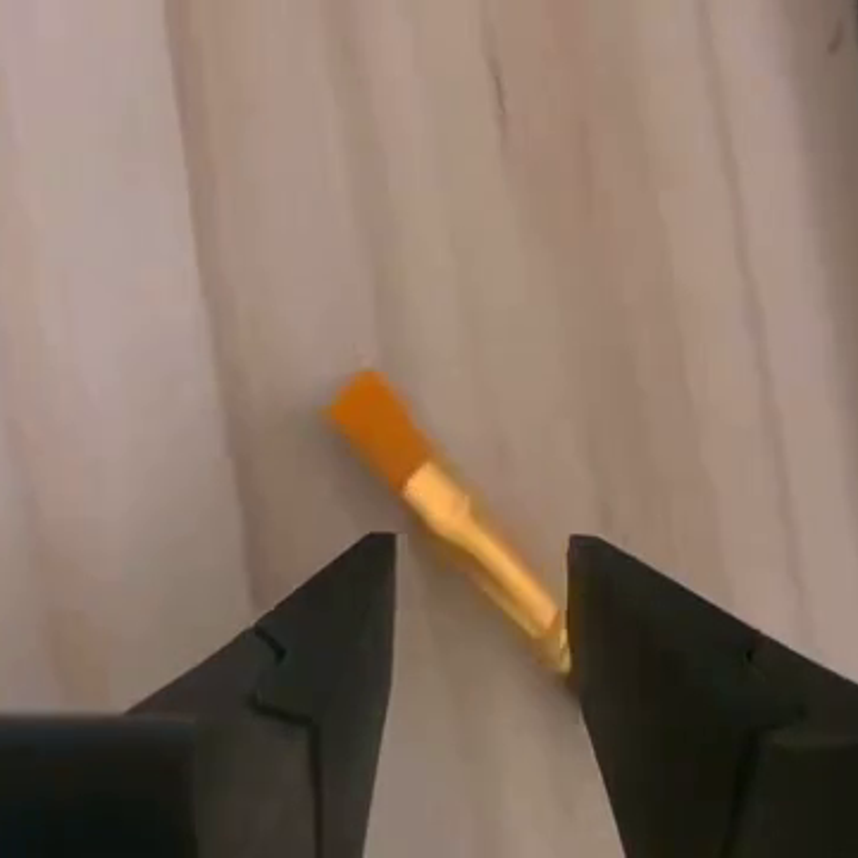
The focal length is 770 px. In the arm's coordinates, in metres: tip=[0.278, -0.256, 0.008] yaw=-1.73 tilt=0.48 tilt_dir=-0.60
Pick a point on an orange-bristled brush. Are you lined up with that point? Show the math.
Orange-bristled brush: at (439, 508)
Going straight down, the gripper lands at: (463, 554)
Offset right in the image ≈ -0.004 m
Offset up in the image ≈ 0.007 m
Image right, in the arm's axes = (cos(yaw), sin(yaw)) = (cos(-1.73), sin(-1.73)) = (-0.159, -0.987)
Image up, in the arm's axes = (-sin(yaw), cos(yaw)) = (0.987, -0.159)
Move = offset right * image right + offset up * image up = -0.004 * (-0.159, -0.987) + 0.007 * (0.987, -0.159) = (0.008, 0.003) m
Goal = tip + move = (0.278, -0.256) + (0.008, 0.003) = (0.286, -0.253) m
Distance to move = sqrt(0.008^2 + 0.003^2) = 0.009 m
Lined up (within 0.02 m)? 0.009 < 0.02, so yes
